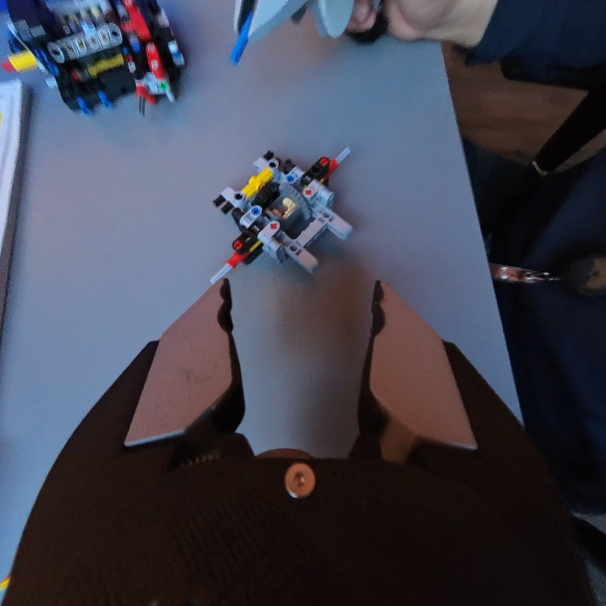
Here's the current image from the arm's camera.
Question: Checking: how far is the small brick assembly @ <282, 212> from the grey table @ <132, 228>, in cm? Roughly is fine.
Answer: It comes to 11 centimeters.

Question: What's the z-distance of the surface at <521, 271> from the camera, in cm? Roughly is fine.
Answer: Roughly 22 centimeters from the viewpoint.

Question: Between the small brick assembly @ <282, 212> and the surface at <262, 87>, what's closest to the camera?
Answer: The small brick assembly @ <282, 212>, by the look of it.

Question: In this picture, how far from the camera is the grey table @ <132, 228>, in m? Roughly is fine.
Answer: The grey table @ <132, 228> sits about 0.18 meters away.

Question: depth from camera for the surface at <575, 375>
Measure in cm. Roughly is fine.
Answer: Approximately 20 centimeters.

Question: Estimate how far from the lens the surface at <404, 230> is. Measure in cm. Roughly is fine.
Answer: Close to 19 centimeters.

